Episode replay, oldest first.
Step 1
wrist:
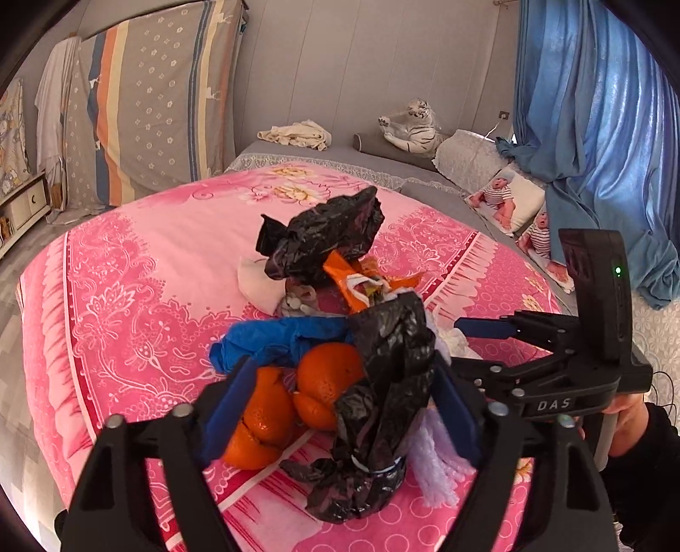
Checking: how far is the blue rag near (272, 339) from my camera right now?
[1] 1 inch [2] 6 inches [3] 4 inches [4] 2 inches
2
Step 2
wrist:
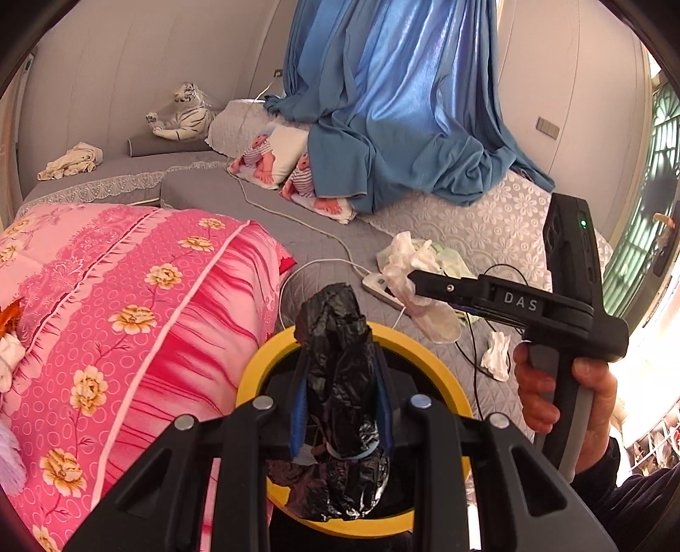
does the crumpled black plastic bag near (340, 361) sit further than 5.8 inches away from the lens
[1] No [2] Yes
1
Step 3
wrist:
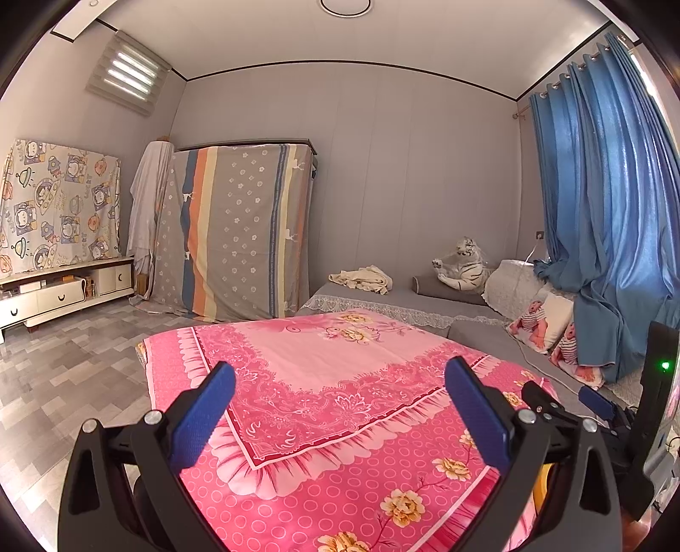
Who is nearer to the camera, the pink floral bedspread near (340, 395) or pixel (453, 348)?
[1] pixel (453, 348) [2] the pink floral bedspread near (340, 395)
2
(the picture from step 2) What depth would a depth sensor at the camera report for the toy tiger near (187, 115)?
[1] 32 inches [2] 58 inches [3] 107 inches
2
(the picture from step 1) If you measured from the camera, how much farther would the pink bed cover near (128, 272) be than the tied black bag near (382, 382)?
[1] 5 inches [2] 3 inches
1
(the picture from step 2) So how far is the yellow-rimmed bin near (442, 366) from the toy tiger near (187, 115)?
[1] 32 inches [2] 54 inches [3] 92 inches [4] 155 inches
3
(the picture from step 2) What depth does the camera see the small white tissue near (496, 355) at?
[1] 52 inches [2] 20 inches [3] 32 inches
2
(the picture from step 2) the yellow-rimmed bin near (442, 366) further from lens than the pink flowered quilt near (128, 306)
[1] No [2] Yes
2
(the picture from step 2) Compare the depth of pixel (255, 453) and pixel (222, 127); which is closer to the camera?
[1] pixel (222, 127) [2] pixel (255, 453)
2
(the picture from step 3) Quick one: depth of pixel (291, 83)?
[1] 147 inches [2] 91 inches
2
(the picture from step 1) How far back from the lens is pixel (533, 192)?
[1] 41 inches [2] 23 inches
1
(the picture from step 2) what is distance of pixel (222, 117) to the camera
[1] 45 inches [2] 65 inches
2
